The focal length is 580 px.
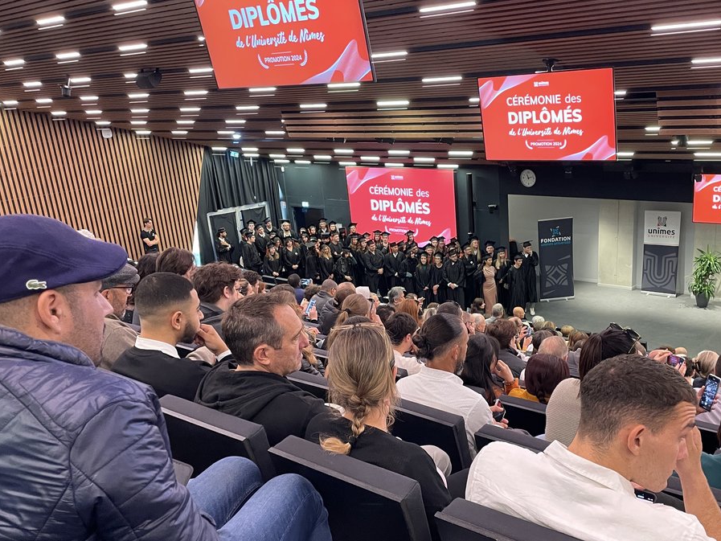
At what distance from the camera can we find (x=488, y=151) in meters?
7.16

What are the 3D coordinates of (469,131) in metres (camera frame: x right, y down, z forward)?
(1.84, -2.33, 9.67)

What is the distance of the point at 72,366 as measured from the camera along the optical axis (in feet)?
3.67

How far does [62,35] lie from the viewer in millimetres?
6759

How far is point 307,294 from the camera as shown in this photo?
23.8ft

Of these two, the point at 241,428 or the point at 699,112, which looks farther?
the point at 699,112

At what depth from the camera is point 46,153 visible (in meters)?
13.7

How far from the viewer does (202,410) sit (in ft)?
6.70

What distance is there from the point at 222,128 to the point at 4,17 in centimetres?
741

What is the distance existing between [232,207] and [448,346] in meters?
14.8

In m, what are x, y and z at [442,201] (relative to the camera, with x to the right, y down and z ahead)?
(1.96, -1.64, 13.77)

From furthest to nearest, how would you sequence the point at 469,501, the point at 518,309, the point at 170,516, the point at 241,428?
the point at 518,309 > the point at 241,428 > the point at 469,501 > the point at 170,516

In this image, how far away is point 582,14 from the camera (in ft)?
15.2

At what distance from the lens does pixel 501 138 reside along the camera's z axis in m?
6.93

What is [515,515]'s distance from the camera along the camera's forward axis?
1400 millimetres

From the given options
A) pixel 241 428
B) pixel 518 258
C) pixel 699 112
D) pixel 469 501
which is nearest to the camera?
pixel 469 501

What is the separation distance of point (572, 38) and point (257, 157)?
1310cm

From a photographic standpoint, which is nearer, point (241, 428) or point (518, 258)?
point (241, 428)

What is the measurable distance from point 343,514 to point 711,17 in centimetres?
472

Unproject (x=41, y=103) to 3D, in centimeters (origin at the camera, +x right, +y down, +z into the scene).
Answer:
(-629, -331, 1204)

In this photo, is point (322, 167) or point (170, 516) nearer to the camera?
point (170, 516)

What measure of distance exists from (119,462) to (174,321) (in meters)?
1.87

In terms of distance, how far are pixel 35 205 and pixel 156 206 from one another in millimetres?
2863
